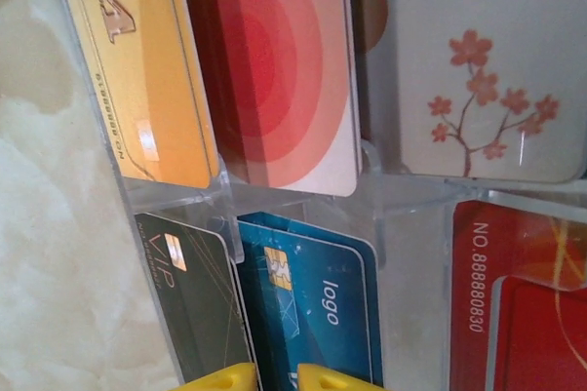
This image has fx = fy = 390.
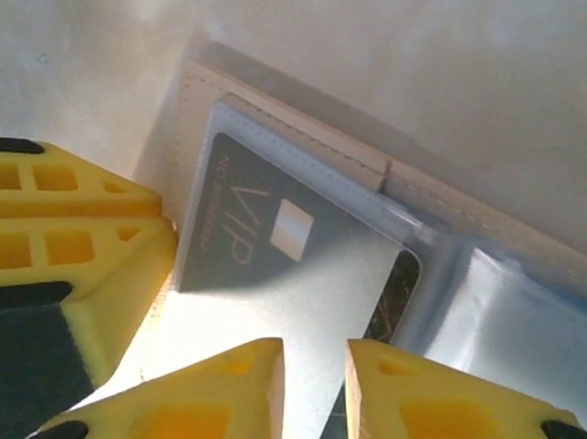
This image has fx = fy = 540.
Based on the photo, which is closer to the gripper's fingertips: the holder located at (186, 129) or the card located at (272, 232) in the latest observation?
the card
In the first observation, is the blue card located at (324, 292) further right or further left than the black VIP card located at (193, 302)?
right
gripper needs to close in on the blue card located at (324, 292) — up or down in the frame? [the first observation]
up
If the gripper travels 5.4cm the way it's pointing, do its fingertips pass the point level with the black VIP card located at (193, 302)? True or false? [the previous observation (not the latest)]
true
